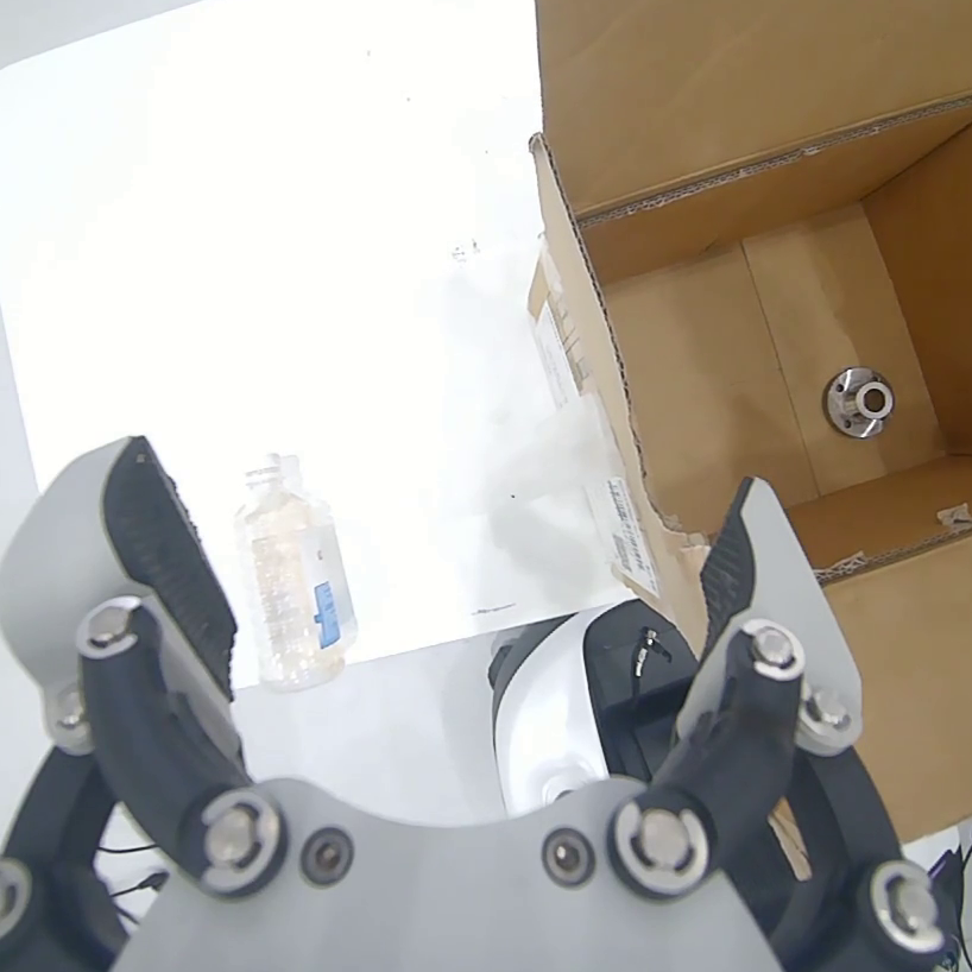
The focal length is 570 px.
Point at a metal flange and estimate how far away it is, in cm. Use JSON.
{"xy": [862, 401], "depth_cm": 43.7}
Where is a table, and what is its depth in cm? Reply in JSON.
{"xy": [250, 181], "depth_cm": 48.2}
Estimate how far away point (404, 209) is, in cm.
47.8
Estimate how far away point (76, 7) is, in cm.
111.2
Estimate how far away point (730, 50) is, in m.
0.25
